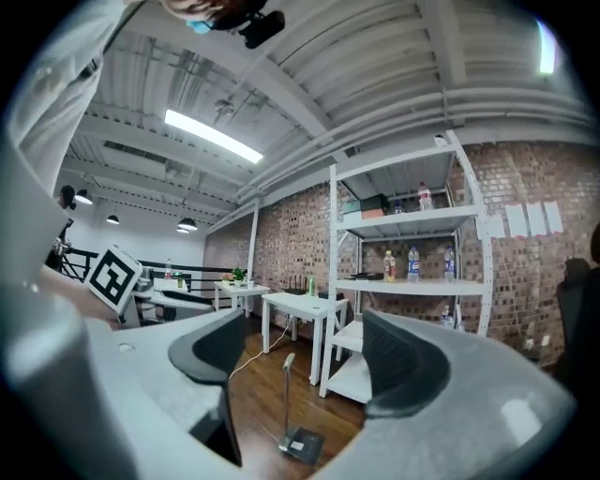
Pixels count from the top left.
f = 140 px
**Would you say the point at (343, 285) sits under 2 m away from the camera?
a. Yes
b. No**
a.

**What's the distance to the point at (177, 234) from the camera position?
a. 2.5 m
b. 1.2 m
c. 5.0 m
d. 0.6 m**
c.

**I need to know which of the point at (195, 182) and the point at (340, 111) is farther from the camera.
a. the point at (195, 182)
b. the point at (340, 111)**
a.

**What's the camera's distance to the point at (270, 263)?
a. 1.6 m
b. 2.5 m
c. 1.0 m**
b.

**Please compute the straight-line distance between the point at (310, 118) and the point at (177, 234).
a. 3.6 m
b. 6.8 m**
b.

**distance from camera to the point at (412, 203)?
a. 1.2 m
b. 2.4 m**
a.

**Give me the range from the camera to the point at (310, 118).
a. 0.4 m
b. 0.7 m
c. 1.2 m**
c.

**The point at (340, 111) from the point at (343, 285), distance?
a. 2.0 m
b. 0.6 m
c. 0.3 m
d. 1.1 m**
a.

